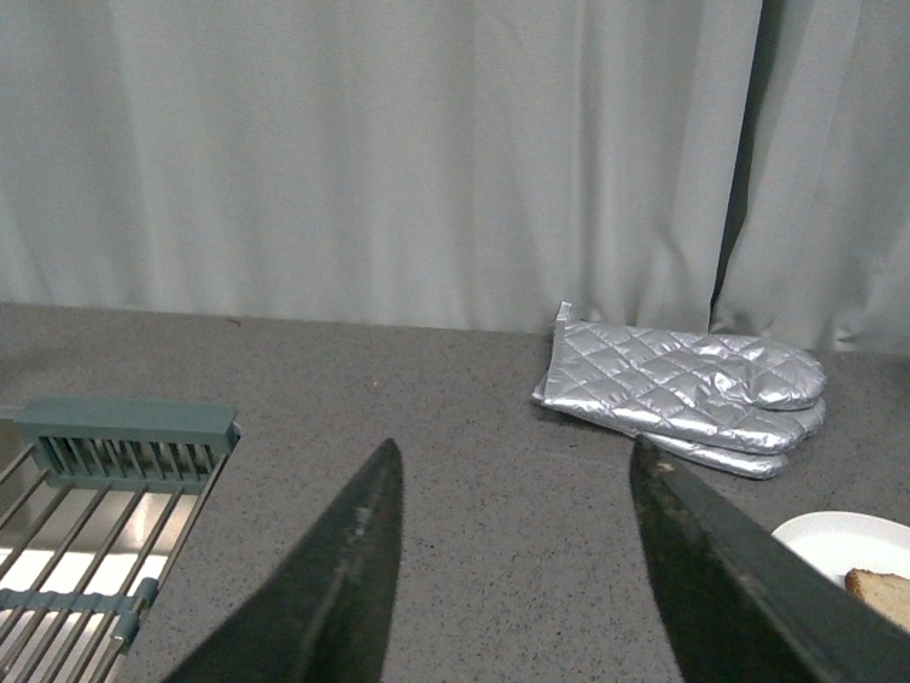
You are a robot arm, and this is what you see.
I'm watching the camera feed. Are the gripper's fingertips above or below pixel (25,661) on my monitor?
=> Above.
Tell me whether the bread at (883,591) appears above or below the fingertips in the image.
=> Below.
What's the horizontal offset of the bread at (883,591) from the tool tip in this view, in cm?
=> Right by 27.4 centimeters.
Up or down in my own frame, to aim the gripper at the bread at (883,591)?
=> Down.
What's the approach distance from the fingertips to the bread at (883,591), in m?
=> 0.163 meters.
